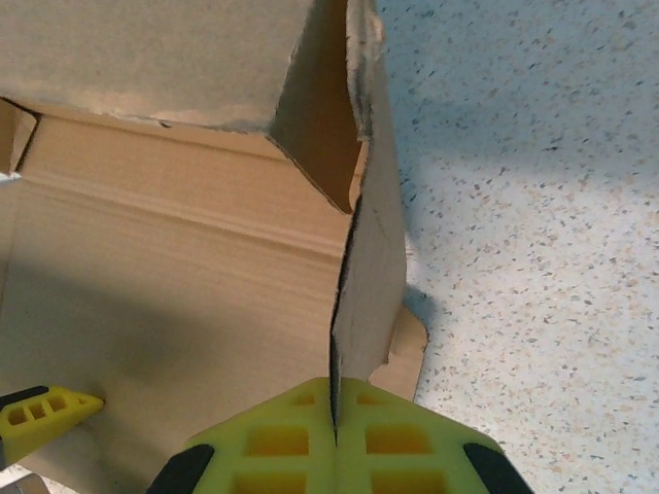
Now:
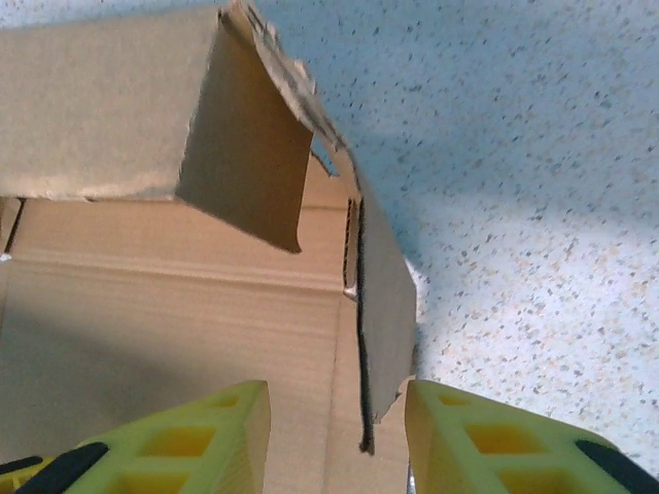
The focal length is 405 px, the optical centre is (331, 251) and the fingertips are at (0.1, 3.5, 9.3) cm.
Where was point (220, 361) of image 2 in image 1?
[235, 314]
